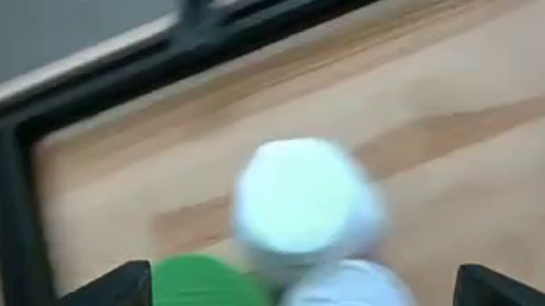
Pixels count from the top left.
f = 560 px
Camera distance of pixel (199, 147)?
27.9 centimetres

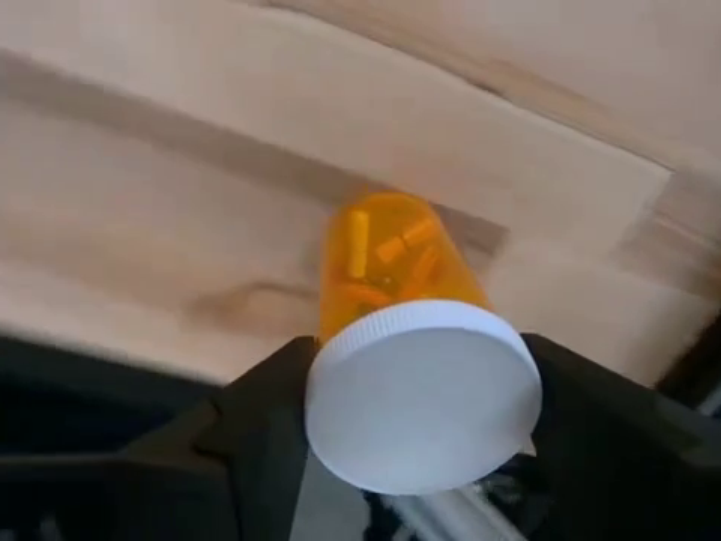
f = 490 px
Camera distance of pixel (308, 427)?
8.9 centimetres

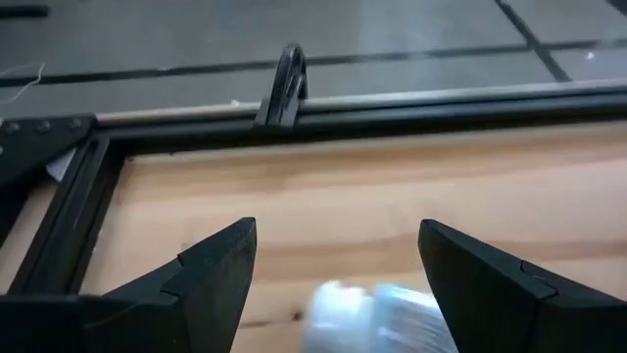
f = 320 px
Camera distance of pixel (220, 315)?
7.5 centimetres

